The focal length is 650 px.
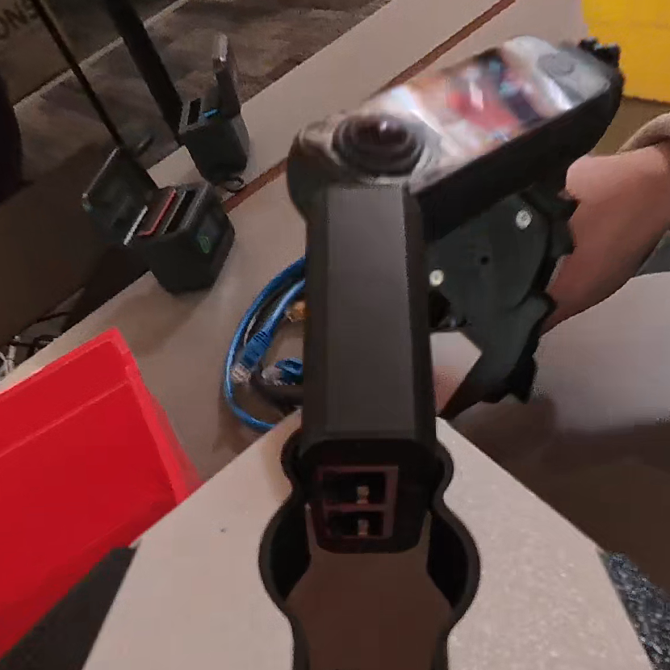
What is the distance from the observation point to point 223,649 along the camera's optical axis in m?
0.072

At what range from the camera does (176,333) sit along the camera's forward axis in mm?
505

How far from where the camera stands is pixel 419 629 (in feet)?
0.863

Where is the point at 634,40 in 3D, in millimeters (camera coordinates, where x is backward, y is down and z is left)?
(-496, -190, -208)

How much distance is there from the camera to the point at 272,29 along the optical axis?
325.7cm

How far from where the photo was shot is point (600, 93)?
0.723 feet

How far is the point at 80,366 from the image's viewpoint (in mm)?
328

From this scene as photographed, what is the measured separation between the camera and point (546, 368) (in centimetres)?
35.4

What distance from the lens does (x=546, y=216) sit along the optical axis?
0.238 meters

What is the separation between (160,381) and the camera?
46.8 centimetres
